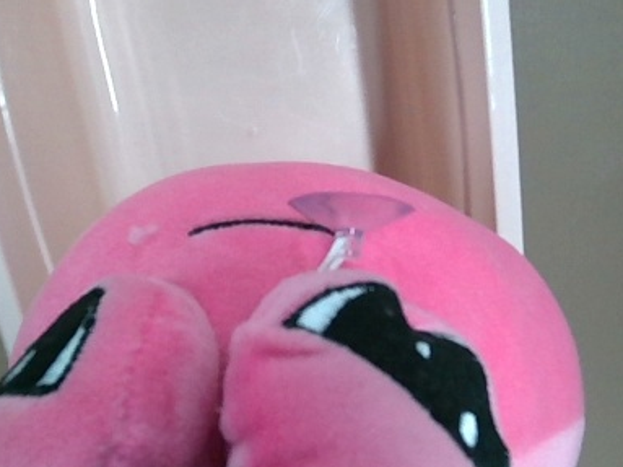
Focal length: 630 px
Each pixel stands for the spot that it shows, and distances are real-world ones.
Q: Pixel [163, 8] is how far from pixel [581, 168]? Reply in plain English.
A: Between pixel [581, 168] and pixel [163, 8], the distance is 28.2 centimeters.
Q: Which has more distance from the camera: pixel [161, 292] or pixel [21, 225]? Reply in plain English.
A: From the camera's viewpoint, the farther of pixel [21, 225] and pixel [161, 292] is pixel [21, 225].
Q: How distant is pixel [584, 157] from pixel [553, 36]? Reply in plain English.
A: The actual distance between pixel [553, 36] and pixel [584, 157] is close to 7.9 centimeters.
